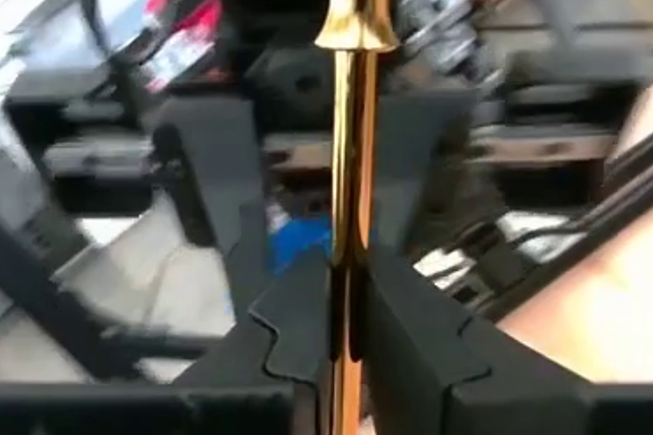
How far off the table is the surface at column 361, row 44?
371 millimetres
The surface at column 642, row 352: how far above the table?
0 millimetres
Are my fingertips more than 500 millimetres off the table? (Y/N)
N
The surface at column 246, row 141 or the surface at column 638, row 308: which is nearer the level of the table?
the surface at column 638, row 308
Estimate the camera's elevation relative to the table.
386 millimetres
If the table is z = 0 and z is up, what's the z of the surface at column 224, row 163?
357 millimetres
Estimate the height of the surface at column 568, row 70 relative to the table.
318 millimetres
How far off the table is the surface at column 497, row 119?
312 millimetres
